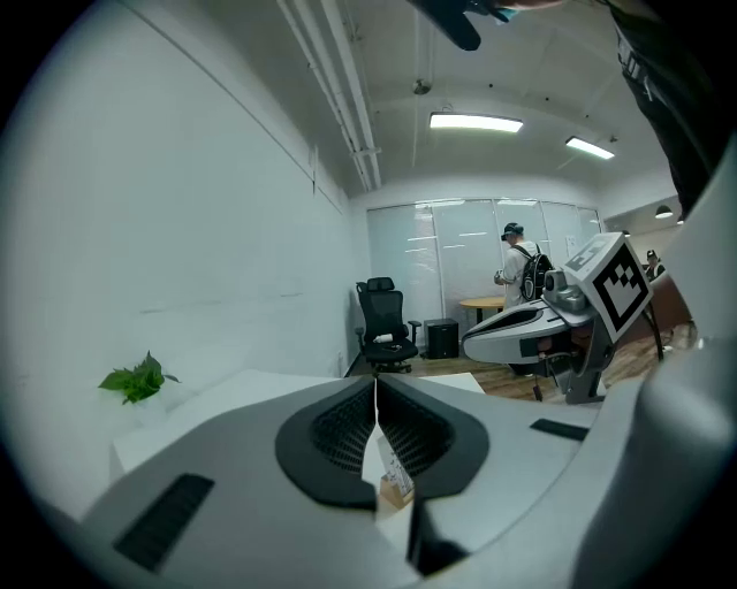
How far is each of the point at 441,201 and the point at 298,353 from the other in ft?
8.327

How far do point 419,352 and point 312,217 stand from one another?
2107 mm

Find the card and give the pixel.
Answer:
(389, 467)

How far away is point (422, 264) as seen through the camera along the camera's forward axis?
92.48 inches

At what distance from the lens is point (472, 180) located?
210.4 cm

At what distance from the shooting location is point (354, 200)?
2379 millimetres

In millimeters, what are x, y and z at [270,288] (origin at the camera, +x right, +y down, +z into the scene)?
(-530, -29, 844)

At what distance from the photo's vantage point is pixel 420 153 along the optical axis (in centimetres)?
216.6

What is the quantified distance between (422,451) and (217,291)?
777 millimetres

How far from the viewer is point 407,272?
239.0 centimetres

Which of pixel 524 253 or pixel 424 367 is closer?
pixel 524 253

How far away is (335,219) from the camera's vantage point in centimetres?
184.2

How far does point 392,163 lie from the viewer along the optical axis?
2255 mm

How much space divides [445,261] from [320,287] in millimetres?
1739

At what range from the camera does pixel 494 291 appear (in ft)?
7.226

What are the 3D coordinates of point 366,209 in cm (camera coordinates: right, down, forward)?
(-5.8, -121.1, 237.0)

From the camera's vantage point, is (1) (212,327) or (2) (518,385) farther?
(2) (518,385)

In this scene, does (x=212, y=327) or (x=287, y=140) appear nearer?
(x=212, y=327)
